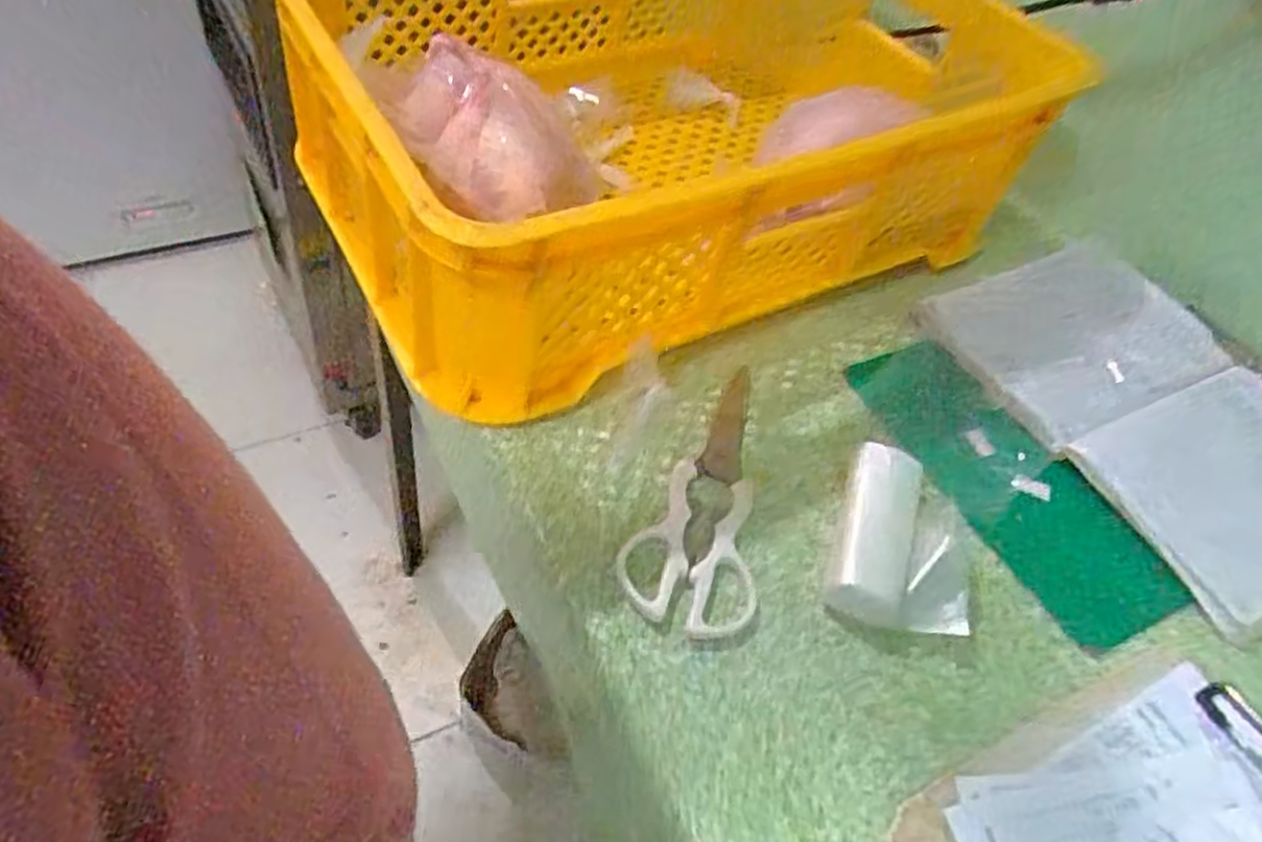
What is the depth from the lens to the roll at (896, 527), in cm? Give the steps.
Edge pixels: (894, 446), (894, 630)
True span parallel to the image plane ≈ 10.9 cm
Span in pixels = 630 − 446 = 184 px
Focal length ≈ 780 px
Distance from the camera = focal length × true span / span in pixels = 780 × 10.9 / 184 = 46.2 cm
